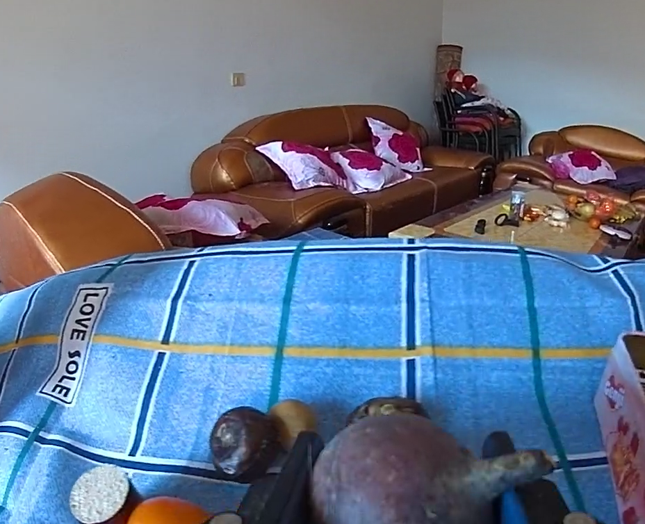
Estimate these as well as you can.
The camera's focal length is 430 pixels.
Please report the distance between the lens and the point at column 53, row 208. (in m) About 0.933 meters.
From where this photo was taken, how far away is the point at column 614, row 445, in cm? About 16.2 centimeters.
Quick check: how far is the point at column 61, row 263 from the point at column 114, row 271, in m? About 0.677 meters.
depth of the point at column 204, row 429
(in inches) About 8.7 inches.
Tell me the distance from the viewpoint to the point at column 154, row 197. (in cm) About 176.1 centimeters.
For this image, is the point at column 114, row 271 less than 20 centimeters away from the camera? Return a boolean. False
